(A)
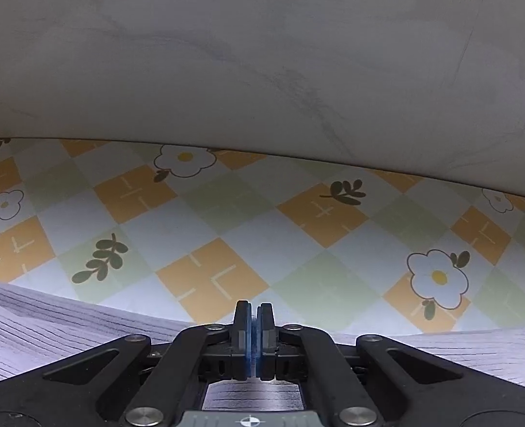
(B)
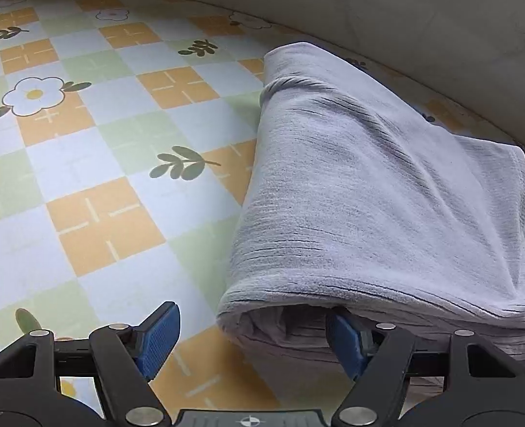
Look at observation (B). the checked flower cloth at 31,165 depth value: 8.5 inches
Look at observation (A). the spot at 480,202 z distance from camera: 12.3 inches
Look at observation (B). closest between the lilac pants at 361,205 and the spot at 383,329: The spot at 383,329
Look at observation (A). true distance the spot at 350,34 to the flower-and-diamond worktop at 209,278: 8.2 inches
